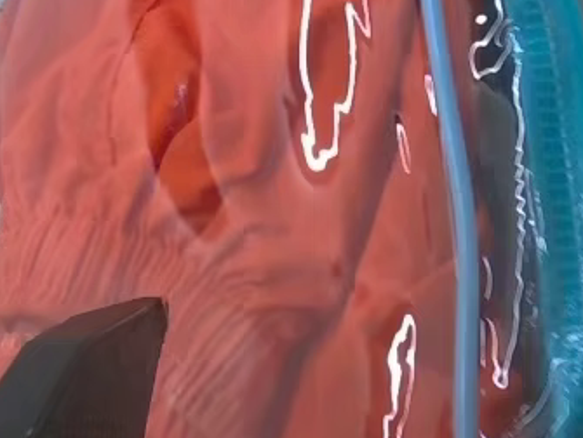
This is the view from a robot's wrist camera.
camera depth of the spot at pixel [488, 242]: 0.105 meters
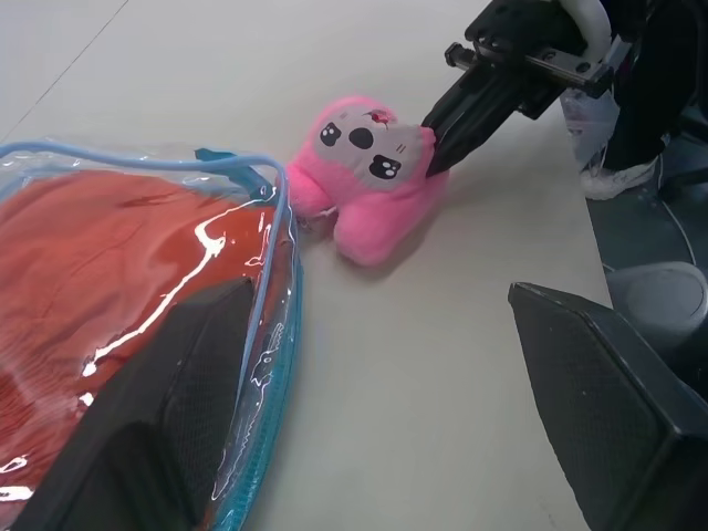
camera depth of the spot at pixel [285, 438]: 0.202 meters
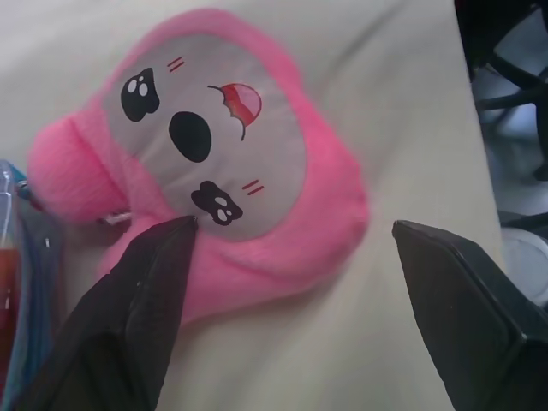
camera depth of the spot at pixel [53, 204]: 0.115 meters
